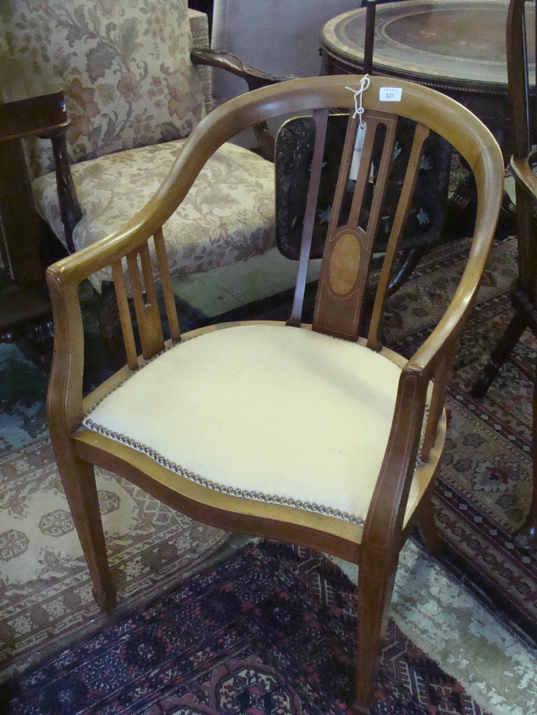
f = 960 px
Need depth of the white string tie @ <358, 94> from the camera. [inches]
58.7 inches
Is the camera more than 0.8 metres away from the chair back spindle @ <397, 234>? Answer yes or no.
yes
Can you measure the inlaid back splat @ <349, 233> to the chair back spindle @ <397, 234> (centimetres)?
9.0 centimetres
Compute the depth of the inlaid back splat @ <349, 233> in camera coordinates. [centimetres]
155.1 centimetres
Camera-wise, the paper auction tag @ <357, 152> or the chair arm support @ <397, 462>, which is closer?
the chair arm support
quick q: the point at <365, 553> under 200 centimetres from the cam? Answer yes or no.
yes
